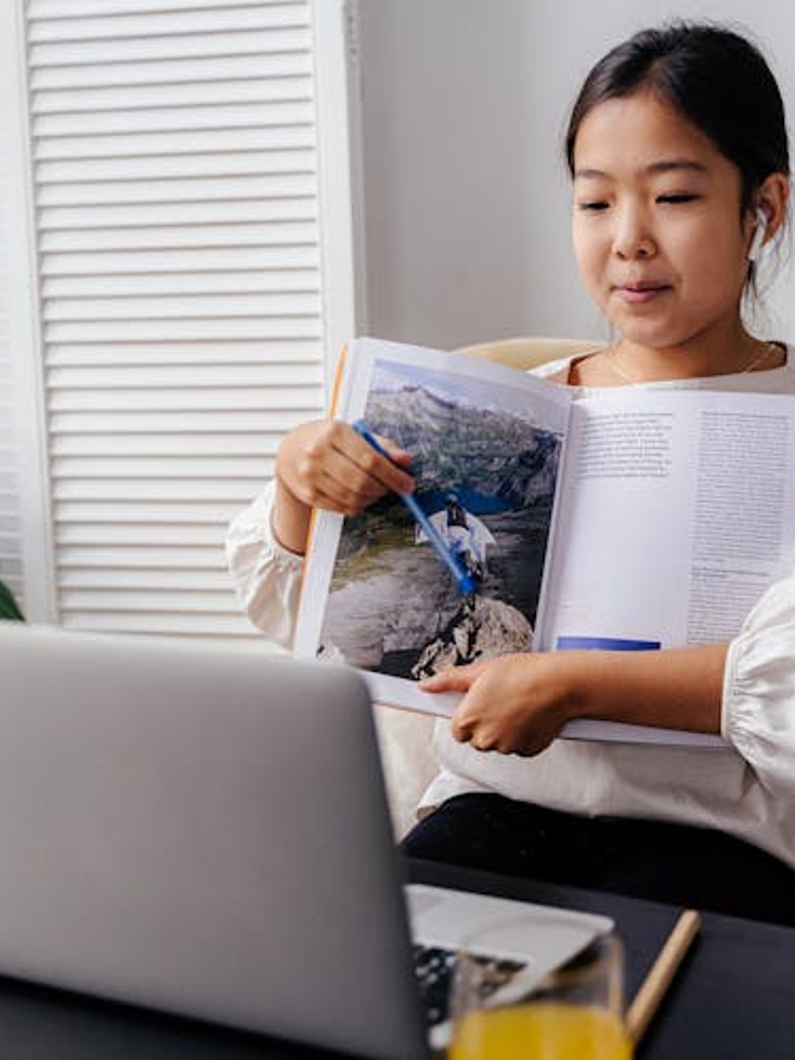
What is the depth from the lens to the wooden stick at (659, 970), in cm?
58.4
